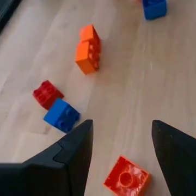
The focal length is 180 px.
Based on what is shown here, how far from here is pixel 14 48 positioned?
0.382 m

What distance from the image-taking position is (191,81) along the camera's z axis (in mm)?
195

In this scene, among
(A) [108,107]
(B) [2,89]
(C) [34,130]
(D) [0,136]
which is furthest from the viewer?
(B) [2,89]

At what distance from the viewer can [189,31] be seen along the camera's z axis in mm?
229

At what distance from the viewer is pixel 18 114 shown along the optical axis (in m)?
0.279

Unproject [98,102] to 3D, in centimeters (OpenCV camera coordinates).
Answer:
(0.1, 0.5, 23.1)

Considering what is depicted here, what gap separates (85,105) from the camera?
23.7 centimetres

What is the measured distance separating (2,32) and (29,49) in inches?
5.69

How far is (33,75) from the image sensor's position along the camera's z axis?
311 mm

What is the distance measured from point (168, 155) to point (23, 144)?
0.709 feet

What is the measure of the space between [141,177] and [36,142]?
14.9cm

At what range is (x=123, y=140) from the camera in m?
0.193

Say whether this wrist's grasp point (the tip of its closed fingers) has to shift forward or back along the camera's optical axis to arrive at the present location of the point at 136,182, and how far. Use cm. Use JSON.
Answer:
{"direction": "forward", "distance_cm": 4.1}

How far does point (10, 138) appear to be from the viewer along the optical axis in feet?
0.855

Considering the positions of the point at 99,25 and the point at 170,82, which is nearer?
the point at 170,82

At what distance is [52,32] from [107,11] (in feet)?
0.379

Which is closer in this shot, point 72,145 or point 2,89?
point 72,145

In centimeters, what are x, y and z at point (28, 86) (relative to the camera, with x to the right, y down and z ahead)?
(-11.6, -2.0, 30.2)

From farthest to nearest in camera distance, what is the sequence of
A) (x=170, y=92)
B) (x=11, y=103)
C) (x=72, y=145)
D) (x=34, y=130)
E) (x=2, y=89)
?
(x=2, y=89), (x=11, y=103), (x=34, y=130), (x=170, y=92), (x=72, y=145)

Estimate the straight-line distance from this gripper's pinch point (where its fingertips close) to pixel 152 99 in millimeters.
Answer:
108

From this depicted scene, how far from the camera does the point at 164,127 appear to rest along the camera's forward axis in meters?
0.091

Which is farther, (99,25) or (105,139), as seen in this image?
(99,25)

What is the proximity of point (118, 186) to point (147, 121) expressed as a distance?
74mm

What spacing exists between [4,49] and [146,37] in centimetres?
31.1

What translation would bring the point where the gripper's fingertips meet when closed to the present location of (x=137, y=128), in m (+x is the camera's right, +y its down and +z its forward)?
(0.029, 0.014, 0.084)

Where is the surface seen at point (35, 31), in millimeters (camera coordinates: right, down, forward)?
(-134, -143, 385)

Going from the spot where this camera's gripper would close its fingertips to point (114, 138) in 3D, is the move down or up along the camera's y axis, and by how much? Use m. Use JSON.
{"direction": "down", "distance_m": 0.025}
